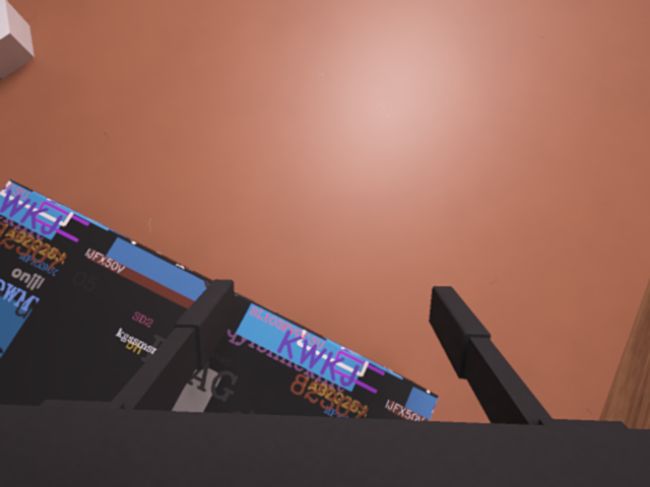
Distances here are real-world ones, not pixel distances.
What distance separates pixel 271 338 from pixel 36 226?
116mm

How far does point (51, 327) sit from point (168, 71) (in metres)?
0.16

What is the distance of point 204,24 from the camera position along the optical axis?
24.1 centimetres

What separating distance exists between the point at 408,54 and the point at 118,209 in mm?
208

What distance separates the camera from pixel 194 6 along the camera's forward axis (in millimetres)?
243

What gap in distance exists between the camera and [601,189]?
0.804ft

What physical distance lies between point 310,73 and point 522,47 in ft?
0.49

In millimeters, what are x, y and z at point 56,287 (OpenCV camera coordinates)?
(-117, 19, 163)

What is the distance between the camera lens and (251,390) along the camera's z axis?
0.532 ft

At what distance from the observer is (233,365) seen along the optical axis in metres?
0.16

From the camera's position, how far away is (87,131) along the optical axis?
221 millimetres

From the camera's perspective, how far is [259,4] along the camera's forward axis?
0.812ft

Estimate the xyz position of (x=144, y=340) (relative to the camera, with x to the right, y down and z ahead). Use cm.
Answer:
(-7.8, 4.2, 16.2)

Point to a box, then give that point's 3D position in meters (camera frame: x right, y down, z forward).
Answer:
[131, 301], at (-0.085, 0.026, 0.164)

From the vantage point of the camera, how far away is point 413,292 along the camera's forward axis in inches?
8.71

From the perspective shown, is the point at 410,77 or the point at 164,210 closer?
the point at 164,210
